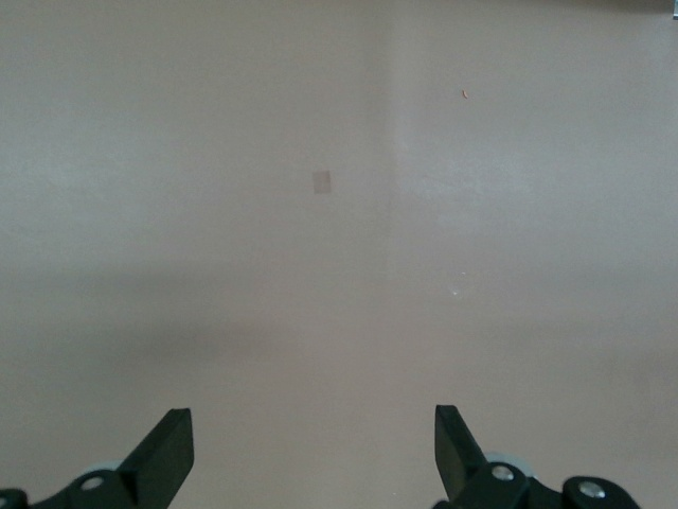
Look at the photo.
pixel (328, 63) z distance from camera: 542 millimeters
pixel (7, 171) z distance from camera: 531 millimeters
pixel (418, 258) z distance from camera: 581 millimeters
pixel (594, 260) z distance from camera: 600 millimeters
